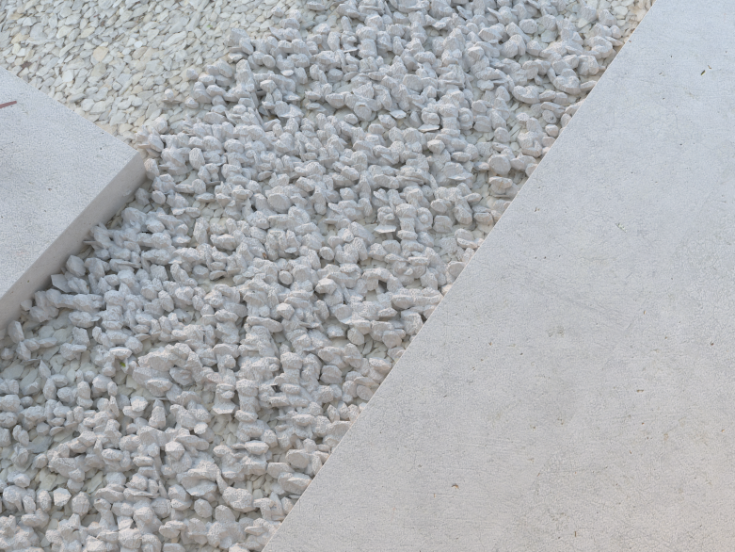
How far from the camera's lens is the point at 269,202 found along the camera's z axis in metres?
2.13

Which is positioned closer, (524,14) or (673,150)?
(673,150)

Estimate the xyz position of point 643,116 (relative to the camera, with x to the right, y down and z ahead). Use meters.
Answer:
(0.73, -0.42, 2.26)

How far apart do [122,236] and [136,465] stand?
578mm

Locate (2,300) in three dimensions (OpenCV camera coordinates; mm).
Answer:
(-848, 56, 1909)

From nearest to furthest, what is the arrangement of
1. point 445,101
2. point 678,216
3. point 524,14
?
point 678,216 < point 445,101 < point 524,14

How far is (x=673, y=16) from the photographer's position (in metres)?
2.41

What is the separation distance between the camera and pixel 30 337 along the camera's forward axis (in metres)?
1.98

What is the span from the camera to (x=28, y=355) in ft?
6.36

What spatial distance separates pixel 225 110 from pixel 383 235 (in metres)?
0.56

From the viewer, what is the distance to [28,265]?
1.94 meters

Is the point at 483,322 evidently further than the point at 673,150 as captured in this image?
No

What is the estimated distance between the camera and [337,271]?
2040mm

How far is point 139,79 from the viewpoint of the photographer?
2338 mm

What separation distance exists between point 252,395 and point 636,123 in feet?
4.04

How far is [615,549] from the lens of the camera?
1.74m

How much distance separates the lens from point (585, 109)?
2.26m

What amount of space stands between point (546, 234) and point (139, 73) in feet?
3.94

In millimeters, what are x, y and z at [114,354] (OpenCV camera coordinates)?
(-593, 184, 1922)

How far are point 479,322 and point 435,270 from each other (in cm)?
18

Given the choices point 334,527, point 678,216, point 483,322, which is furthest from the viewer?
point 678,216

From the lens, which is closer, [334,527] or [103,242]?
[334,527]

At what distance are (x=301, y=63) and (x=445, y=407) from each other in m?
1.06
